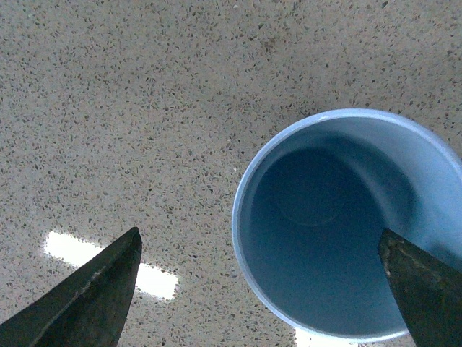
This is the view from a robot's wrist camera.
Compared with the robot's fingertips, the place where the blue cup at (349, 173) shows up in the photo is higher.
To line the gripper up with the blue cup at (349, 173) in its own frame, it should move 69 millimetres to the right and 22 millimetres down.
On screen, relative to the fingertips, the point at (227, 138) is higher.
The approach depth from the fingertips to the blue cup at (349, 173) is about 87 millimetres.
